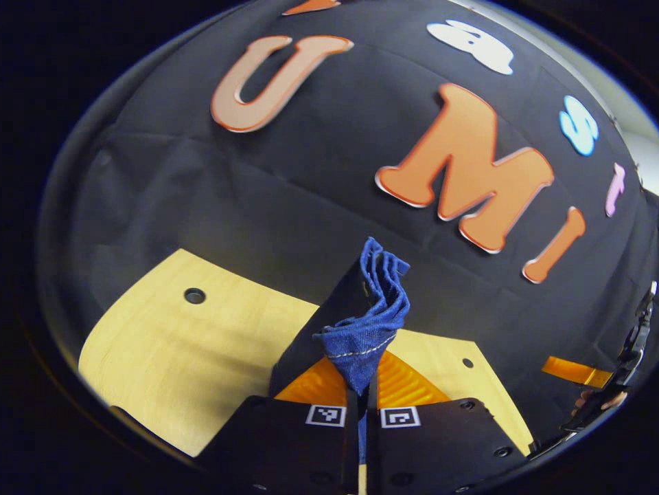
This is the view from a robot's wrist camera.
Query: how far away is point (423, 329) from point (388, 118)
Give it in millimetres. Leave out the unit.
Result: 740
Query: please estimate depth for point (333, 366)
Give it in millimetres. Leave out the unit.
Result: 103
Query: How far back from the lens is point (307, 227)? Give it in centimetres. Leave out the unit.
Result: 48.9
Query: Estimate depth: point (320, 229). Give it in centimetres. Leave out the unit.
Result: 48.6
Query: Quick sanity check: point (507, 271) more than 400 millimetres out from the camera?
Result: yep
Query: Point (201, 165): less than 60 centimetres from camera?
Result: yep
